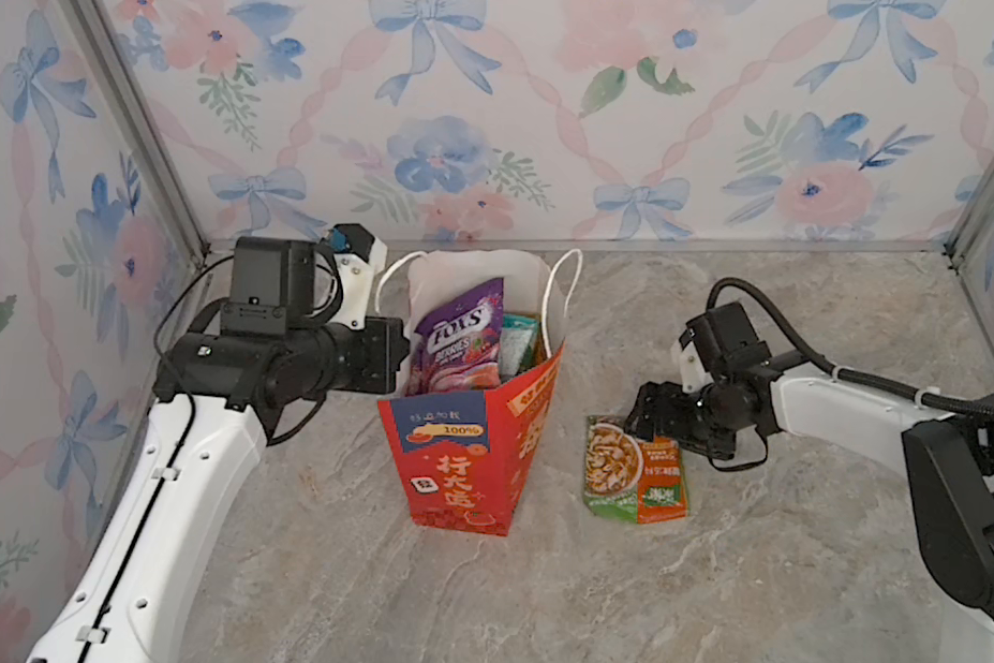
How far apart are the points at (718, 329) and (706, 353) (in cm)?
3.4
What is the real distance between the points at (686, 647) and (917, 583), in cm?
28.0
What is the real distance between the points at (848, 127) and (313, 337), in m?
0.823
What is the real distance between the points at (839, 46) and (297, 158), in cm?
75.0
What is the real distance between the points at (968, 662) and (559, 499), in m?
0.476
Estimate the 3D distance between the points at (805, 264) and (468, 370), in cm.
64.1
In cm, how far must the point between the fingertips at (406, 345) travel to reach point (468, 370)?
6.9
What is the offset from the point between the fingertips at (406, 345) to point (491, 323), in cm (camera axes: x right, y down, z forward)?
8.2, -2.3, 3.7
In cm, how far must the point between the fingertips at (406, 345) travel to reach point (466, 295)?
10.8
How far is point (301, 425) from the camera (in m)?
0.686
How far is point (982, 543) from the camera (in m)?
0.524
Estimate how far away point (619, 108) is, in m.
1.090
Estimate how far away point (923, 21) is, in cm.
99.1
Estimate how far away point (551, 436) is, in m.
1.026
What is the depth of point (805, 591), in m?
0.896
